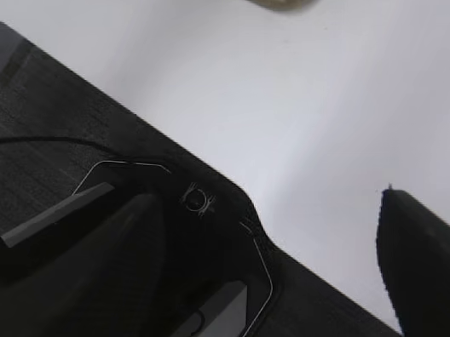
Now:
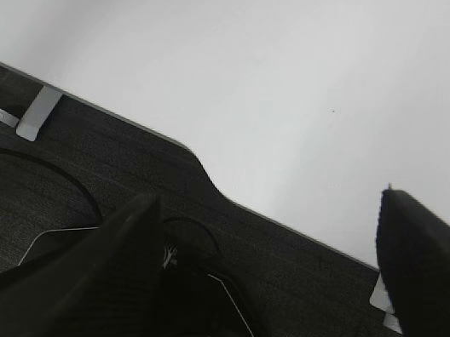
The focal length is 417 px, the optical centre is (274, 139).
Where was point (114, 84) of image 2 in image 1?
[192, 125]
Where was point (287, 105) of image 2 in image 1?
[341, 177]
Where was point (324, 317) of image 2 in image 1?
hidden
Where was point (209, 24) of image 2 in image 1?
[282, 82]
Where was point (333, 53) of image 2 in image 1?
[392, 135]
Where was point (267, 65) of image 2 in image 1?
[329, 134]
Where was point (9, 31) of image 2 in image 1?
[103, 53]
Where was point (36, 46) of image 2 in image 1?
[126, 73]
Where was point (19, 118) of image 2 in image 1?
hidden
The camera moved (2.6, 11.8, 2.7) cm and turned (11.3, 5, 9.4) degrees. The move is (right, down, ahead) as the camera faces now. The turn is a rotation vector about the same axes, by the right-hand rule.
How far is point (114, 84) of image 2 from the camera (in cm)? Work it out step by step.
Same point in image 1: (192, 125)
Lens distortion: small
With the camera's turn undone = (192, 125) rotated by (-11.3, -5, -9.4) degrees = (157, 225)
Disparity in y = 225 − 84 = 141 px
Pixels from centre = 225 − 139 = 86 px
Depth = (focal length × move down − pixels from centre × move ahead) ÷ disparity = (417 × 11.8 − 86 × 2.7) ÷ 141 = (4920.6 − 232.2) ÷ 141 = 4688.4 ÷ 141 = 33.3 cm
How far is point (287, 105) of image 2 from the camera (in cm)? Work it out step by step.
Same point in image 1: (341, 177)
Lens distortion: small
With the camera's turn undone = (341, 177) rotated by (-11.3, -5, -9.4) degrees = (318, 252)
Disparity in y = 252 − 105 = 147 px
Pixels from centre = 252 − 139 = 113 px
Depth = (focal length × move down − pixels from centre × move ahead) ÷ disparity = (417 × 11.8 − 113 × 2.7) ÷ 147 = (4920.6 − 305.1) ÷ 147 = 4615.5 ÷ 147 = 31.4 cm
